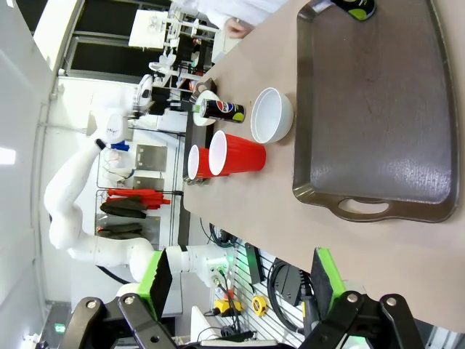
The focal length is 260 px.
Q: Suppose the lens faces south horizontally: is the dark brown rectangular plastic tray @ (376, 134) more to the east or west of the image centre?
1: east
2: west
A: 2
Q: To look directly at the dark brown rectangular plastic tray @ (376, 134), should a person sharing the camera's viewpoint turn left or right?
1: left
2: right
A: 2
